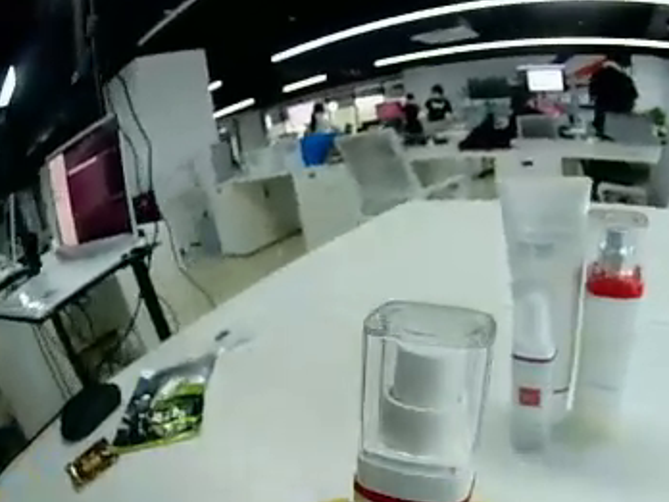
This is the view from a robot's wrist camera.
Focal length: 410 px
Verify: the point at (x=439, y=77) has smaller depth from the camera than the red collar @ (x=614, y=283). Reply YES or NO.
NO
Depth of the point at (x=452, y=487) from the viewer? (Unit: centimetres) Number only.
7.5
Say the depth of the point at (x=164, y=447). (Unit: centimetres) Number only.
33.6
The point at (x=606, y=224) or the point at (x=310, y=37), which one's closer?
point at (x=606, y=224)
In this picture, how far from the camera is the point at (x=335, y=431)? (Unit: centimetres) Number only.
31.4
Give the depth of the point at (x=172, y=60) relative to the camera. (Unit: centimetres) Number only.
414.9
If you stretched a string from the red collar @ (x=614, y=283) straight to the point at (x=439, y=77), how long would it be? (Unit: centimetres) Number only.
565.1
